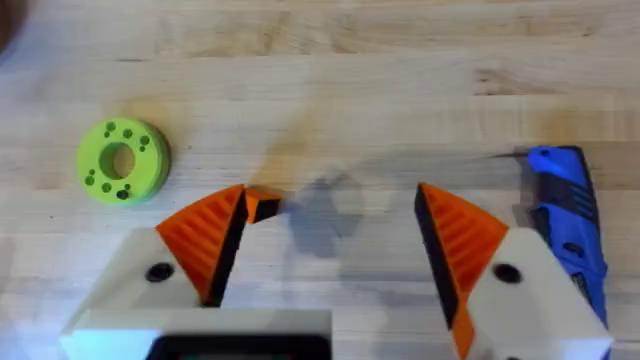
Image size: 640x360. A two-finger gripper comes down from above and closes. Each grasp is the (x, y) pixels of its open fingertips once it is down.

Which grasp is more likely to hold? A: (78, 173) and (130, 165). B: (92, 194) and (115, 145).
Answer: A

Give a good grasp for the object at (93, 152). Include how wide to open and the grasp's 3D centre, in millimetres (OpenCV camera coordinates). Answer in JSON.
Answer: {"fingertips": [[122, 164], [125, 209]], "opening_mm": 47, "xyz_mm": [-206, 12, 376]}

